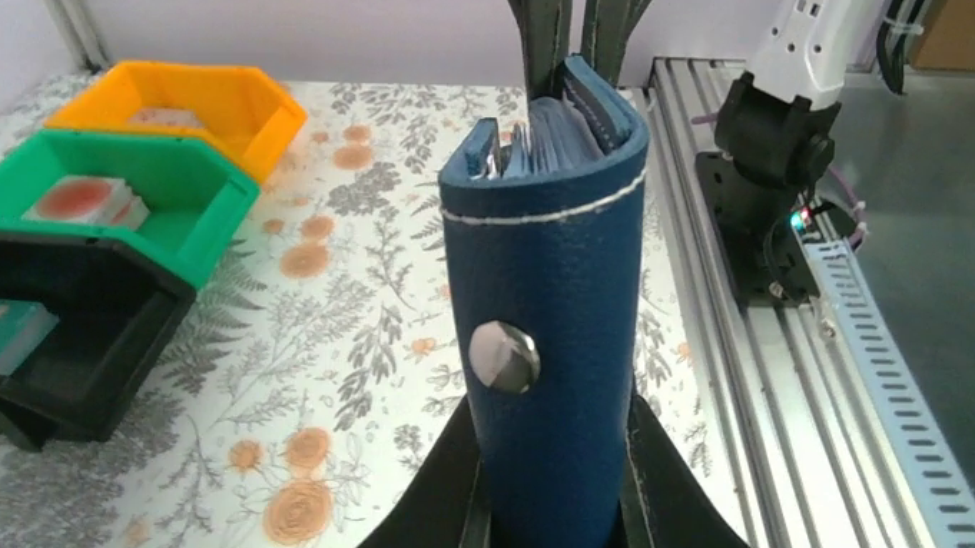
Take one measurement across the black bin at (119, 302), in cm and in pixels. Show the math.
True span ~ 13.3 cm
Edge pixels: (53, 437), (67, 236)
Span in pixels = sqrt((67 - 53)**2 + (437 - 236)**2) = 201 px
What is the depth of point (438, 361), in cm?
46.0
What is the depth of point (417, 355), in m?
0.464
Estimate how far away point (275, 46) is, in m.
0.791
